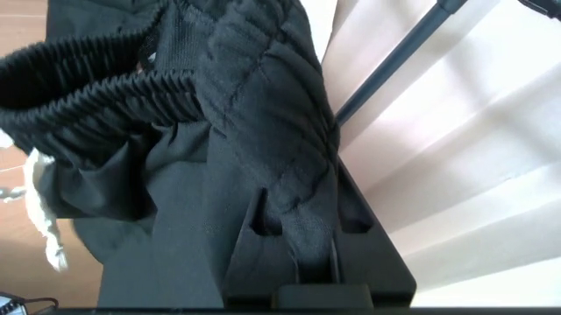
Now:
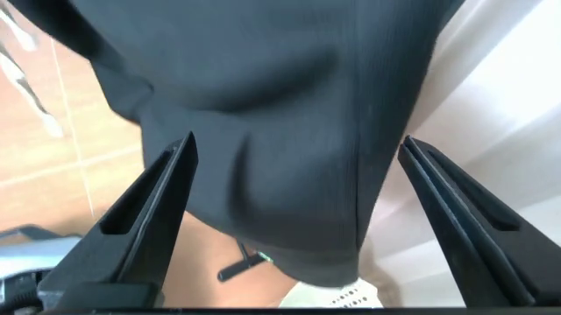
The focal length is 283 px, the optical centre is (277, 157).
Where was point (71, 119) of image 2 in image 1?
out of view
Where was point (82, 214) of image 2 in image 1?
out of view
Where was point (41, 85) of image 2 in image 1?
out of view
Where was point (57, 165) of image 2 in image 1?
out of view
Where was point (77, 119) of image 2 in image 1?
out of view
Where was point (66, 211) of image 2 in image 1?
out of view
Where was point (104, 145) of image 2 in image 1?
out of view
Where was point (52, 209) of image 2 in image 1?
out of view
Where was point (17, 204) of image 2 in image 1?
out of view
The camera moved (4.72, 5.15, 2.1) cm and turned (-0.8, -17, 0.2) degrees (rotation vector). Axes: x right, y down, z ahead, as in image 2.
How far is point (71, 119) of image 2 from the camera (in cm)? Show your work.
Match in image 1: out of view, so can't triangulate
Depth by eye ≈ 122.0 cm
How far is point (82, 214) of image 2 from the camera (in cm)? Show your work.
Match in image 1: out of view, so can't triangulate
Depth by eye ≈ 102.2 cm
